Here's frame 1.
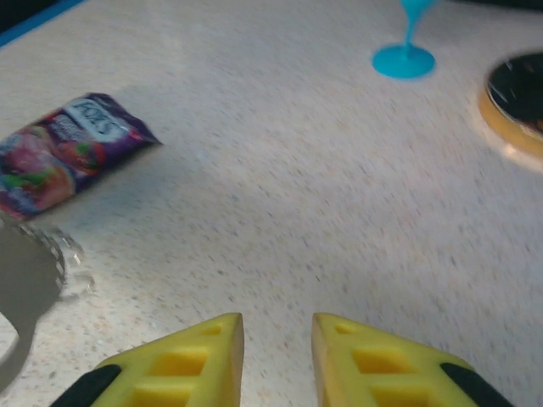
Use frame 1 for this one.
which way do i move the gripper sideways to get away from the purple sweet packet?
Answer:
right
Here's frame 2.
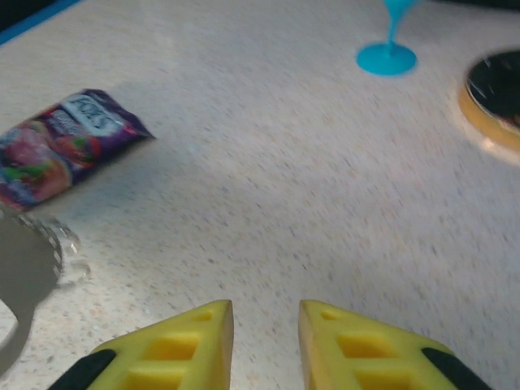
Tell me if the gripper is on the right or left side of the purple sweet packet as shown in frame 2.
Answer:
right
